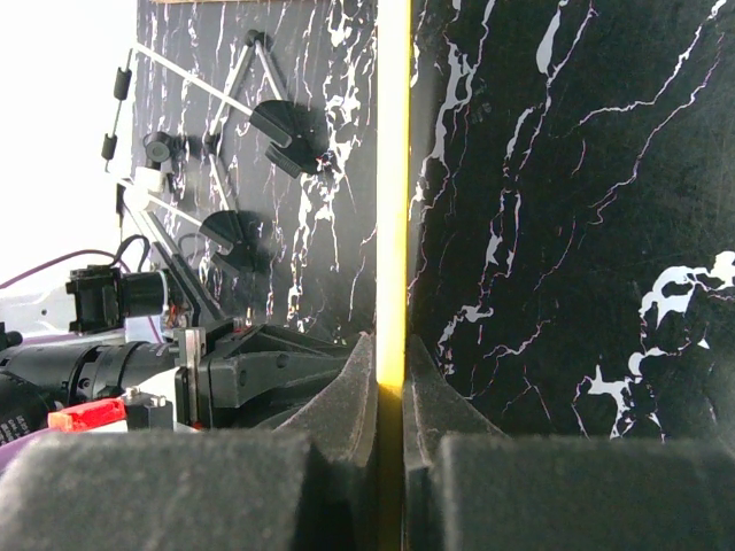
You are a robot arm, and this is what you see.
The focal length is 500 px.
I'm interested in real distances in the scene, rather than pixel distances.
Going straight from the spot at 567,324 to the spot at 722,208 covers 0.081 m.
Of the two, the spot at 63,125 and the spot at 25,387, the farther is the spot at 63,125.
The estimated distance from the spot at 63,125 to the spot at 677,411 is 0.907 m.
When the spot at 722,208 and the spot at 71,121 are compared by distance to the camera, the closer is the spot at 722,208.
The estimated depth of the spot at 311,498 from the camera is 0.040 m.
